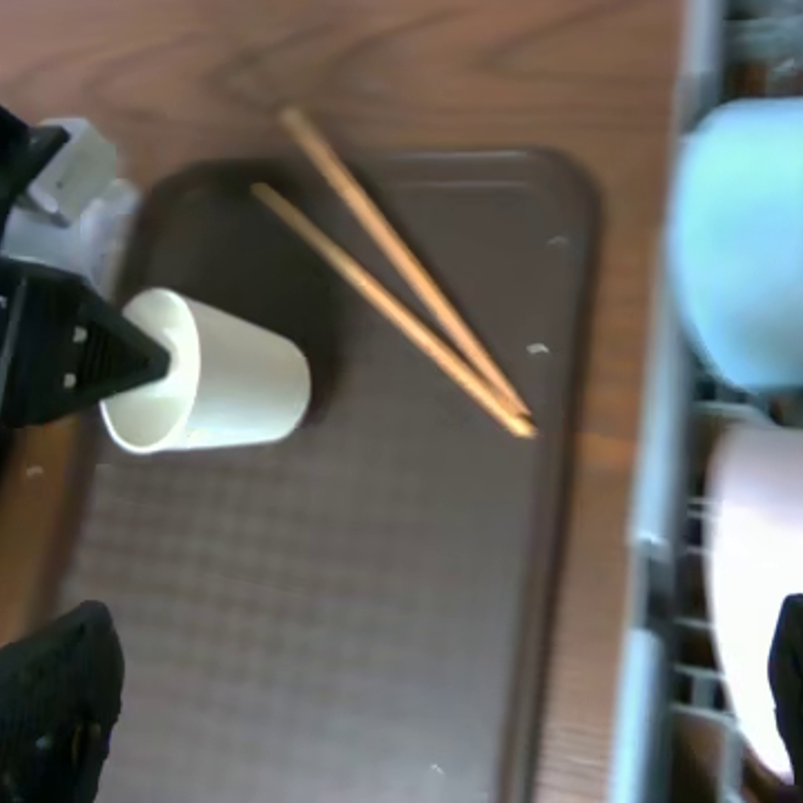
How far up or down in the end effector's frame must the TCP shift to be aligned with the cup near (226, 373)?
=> down: 6.3 cm
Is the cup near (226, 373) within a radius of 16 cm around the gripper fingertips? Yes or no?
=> no
